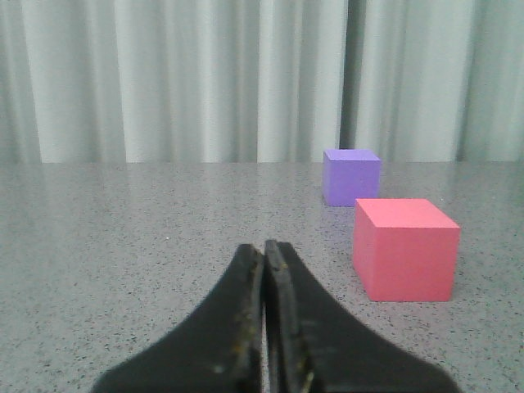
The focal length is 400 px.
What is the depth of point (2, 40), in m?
0.664
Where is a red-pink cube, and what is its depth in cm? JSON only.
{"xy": [404, 239], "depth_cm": 28.7}
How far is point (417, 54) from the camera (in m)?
0.699
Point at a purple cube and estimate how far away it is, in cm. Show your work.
Position in the image: (352, 171)
Opposite edges: (351, 150), (351, 205)
Size in the image = 205 − 150 = 55 px
Actual size ≈ 7.1 cm
Distance = focal length × actual size / size in the image = 400 × 7.1 / 55 = 51.6 cm
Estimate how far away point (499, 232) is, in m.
0.422
